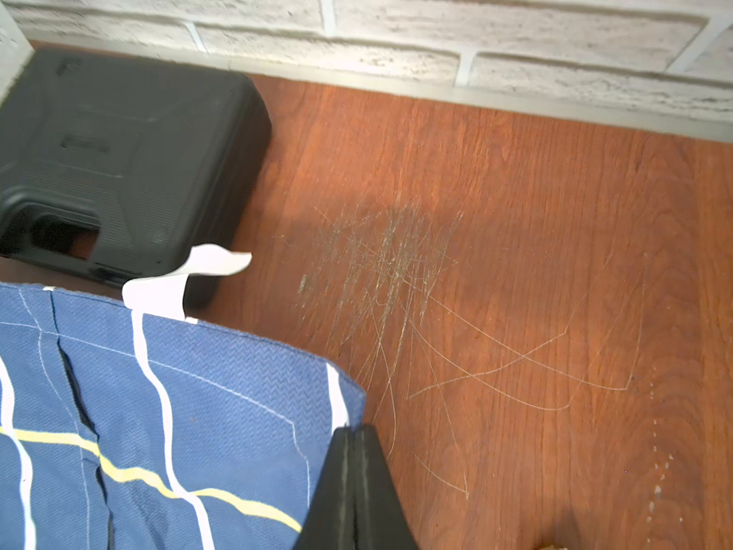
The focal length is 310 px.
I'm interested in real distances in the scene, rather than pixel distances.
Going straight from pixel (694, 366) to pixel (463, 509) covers 19.6 centimetres.
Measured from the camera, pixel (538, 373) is 23.7 centimetres away.
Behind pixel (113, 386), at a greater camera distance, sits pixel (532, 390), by 6.6 centimetres.
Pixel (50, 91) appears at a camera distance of 26.1 centimetres.
